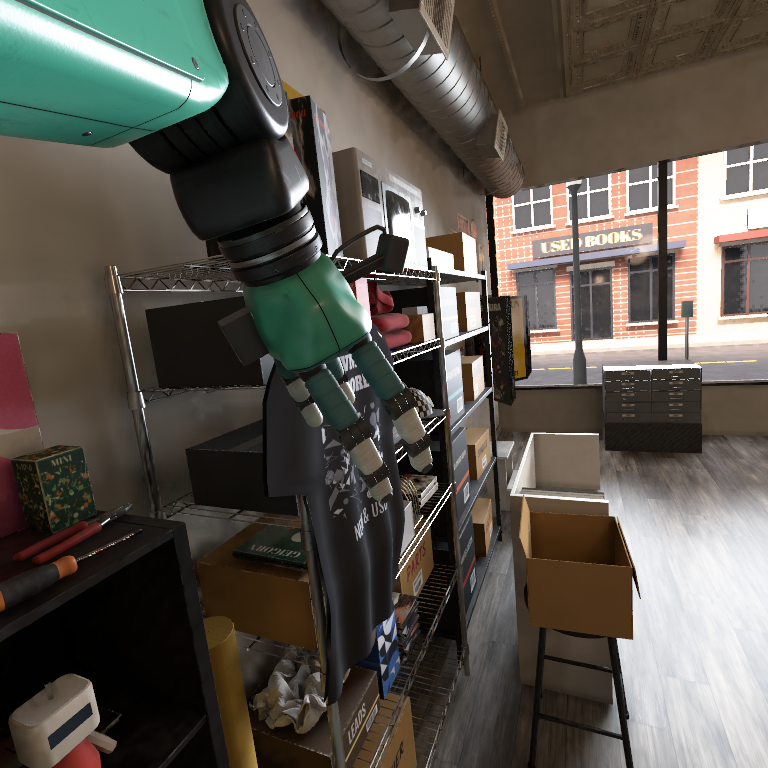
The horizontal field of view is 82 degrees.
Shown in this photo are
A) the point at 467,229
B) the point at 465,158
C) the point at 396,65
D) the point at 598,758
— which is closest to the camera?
the point at 598,758

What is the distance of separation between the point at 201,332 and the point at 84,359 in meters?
0.268

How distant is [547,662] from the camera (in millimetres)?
1866

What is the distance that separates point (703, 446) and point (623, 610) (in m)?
4.026

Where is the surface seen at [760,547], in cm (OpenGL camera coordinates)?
(231.7, -100.6, -272.5)

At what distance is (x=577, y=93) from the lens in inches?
184.59

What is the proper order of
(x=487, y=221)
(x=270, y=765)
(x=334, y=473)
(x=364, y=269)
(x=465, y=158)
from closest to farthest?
(x=364, y=269) < (x=334, y=473) < (x=270, y=765) < (x=465, y=158) < (x=487, y=221)

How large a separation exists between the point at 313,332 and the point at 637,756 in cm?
212.1

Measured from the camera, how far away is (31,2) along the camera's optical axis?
0.100 meters

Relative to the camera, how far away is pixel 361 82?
7.392 ft

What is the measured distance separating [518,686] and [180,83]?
2.354 m

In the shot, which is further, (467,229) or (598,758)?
(467,229)

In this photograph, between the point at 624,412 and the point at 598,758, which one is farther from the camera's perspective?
the point at 624,412

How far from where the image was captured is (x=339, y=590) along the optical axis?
851mm

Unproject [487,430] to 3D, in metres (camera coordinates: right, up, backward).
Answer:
(0.671, -0.301, -2.870)

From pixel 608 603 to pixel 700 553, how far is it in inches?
75.26

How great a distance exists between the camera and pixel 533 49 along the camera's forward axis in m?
3.814

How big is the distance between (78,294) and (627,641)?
101.29 inches

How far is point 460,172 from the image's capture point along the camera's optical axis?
4.150 meters

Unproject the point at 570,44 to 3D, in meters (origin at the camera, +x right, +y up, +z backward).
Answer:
(1.585, 2.885, -3.762)

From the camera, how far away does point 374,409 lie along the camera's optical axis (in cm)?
99.3

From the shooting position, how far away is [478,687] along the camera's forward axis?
1.934 m
